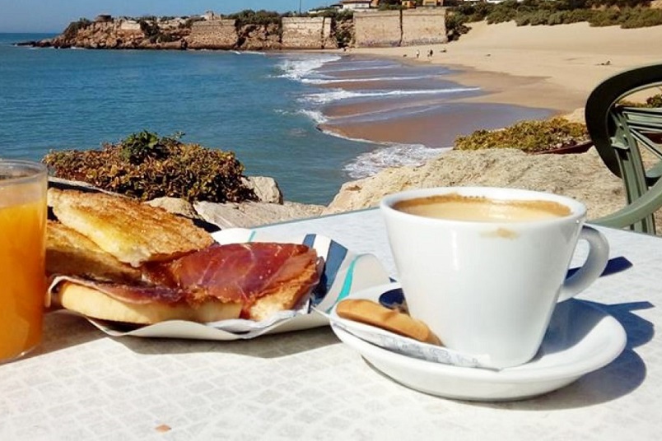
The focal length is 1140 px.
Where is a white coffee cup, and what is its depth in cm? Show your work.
Position in the image: (488, 265)
Opposite edges: (390, 244), (591, 282)
Size in the image = sqrt((591 - 390)^2 + (282 - 244)^2) = 205 px
True size ≈ 9.8 cm
Distance from the camera = focal length * true size / size in the image = 1140 * 9.8 / 205 = 54.5 cm
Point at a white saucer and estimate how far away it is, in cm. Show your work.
Position in the image: (534, 378)
Opposite edges: (347, 344), (622, 349)
Size in the image = sqrt((622 - 347)^2 + (349 - 344)^2) = 275 px
True size ≈ 13.1 cm
Distance from the camera = focal length * true size / size in the image = 1140 * 13.1 / 275 = 54.3 cm
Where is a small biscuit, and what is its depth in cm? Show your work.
Position in the image: (385, 319)
Opposite edges: (337, 304), (440, 341)
Size in the image = sqrt((440 - 337)^2 + (341 - 304)^2) = 109 px
True size ≈ 5.4 cm
Distance from the camera = focal length * true size / size in the image = 1140 * 5.4 / 109 = 56.5 cm
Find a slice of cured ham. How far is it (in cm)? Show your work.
Position in the image: (202, 285)
Opposite edges: (60, 303), (318, 271)
Size in the image = sqrt((318 - 60)^2 + (303 - 271)^2) = 260 px
True size ≈ 14.1 cm
Distance from the camera = focal length * true size / size in the image = 1140 * 14.1 / 260 = 61.8 cm
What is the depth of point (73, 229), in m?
0.683
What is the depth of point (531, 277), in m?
0.535
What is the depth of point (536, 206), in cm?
58.2
